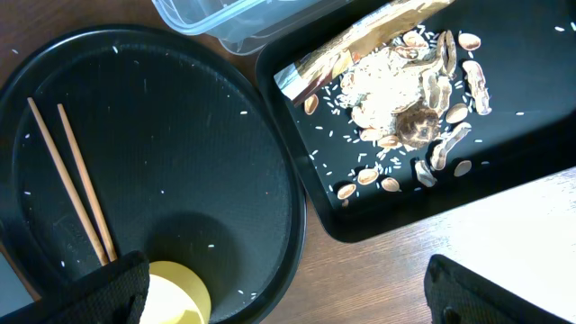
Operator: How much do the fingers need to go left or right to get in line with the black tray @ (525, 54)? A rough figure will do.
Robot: 200 mm right.
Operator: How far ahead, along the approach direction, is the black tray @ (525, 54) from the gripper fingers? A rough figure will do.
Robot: Approximately 188 mm.
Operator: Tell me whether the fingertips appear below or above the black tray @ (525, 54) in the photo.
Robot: Below.
